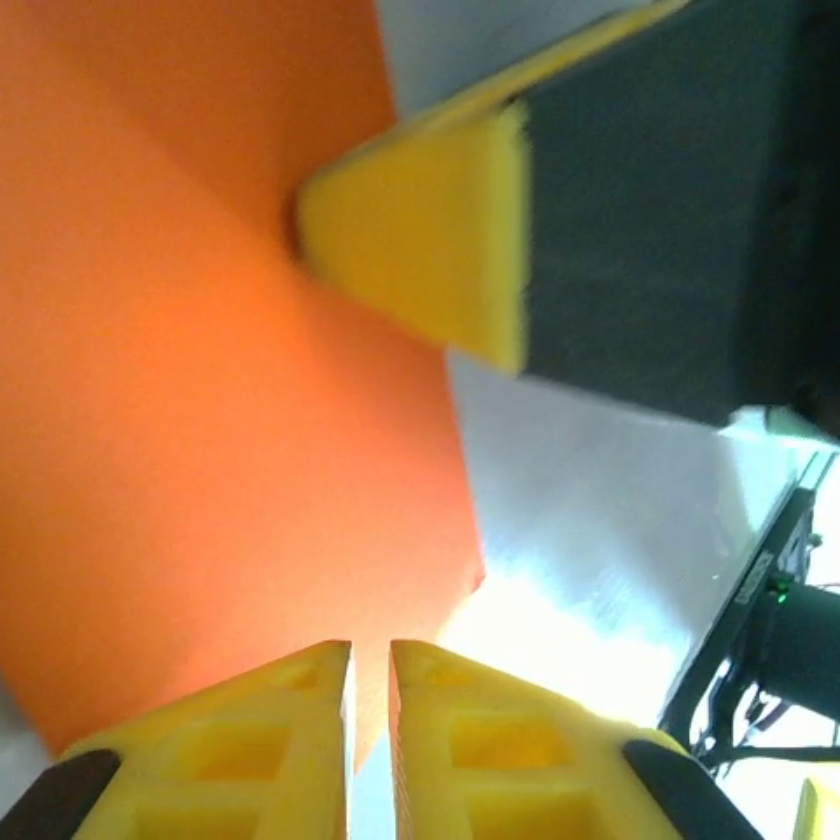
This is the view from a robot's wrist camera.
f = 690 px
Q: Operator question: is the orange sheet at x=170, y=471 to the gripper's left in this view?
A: Yes
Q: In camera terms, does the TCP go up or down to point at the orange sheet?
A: Needs to go up.
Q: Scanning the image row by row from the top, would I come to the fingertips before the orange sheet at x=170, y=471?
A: No.
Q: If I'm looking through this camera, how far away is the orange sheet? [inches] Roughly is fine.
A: About 4 inches.
